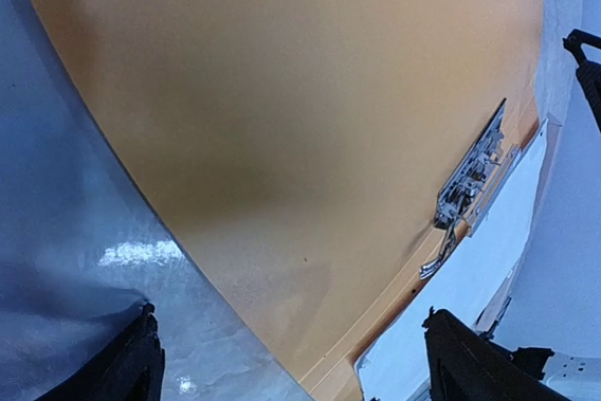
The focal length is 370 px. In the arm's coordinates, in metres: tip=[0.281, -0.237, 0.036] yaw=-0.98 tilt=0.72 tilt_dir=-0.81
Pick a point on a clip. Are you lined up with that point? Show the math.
Clip: at (472, 180)
Spot straight below the gripper: (234, 287)
Gap right in the image ≈ 0.174 m
Gap up in the image ≈ -0.015 m, after correcting for the viewing angle (in raw pixels, the point is above the landing spot)
Image right, in the arm's axes = (cos(yaw), sin(yaw)) = (cos(-0.98), sin(-0.98)) = (0.557, -0.830)
Image up, in the arm's axes = (-sin(yaw), cos(yaw)) = (0.830, 0.557)
Move = gap right × image right + gap up × image up = 0.174 × (0.557, -0.830) + (-0.015) × (0.830, 0.557) = (0.084, -0.153) m
New position = tip + move = (0.281, -0.237) + (0.084, -0.153) = (0.365, -0.390) m
Length of the move = √(0.084² + (-0.153)²) = 0.175 m
Lined up (within 0.02 m)? 0.175 ≥ 0.02, so no
